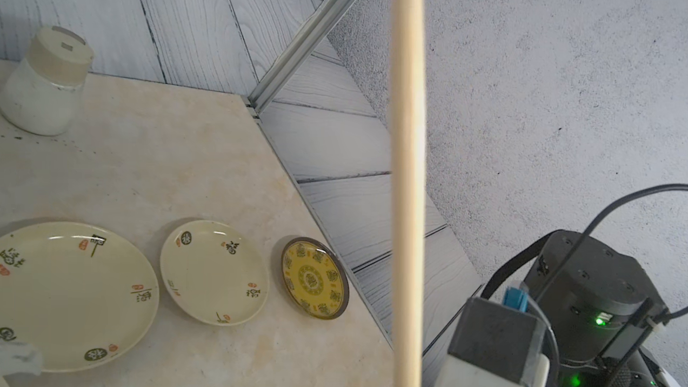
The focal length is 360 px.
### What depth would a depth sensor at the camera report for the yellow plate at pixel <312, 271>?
That's 64.8 cm.

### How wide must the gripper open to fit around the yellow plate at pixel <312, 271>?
Something like 14.9 cm.

